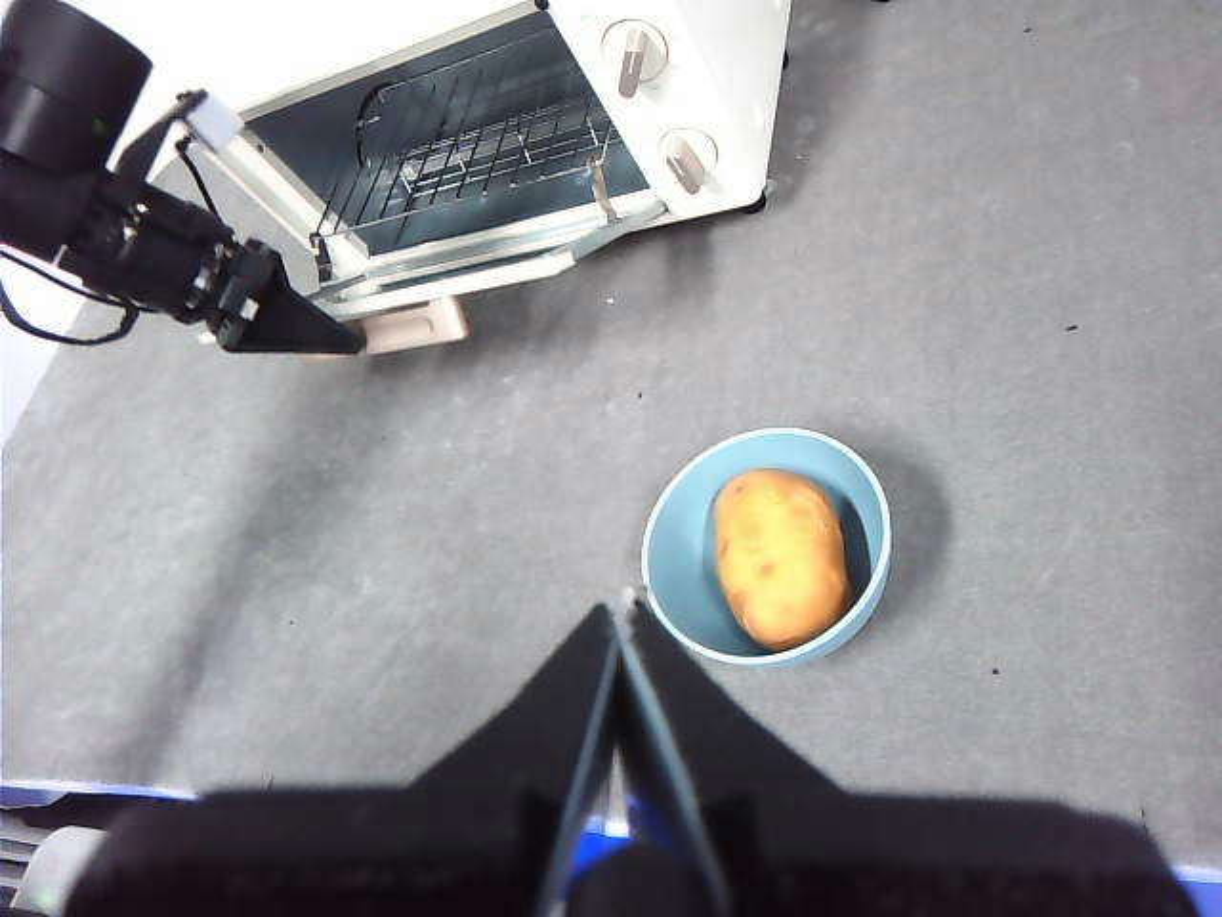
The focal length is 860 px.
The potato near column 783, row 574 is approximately 0.06 m in width.
